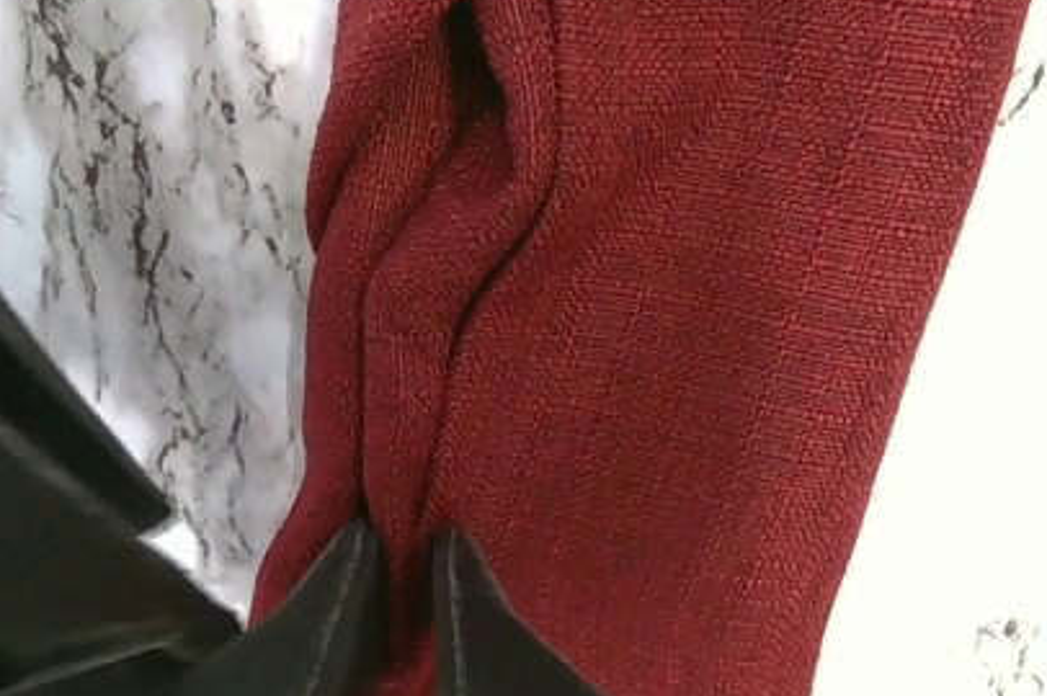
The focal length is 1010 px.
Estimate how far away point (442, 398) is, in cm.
13.2
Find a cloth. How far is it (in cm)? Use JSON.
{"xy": [676, 52], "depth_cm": 11.9}
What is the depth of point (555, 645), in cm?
14.6
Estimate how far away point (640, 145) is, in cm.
12.1
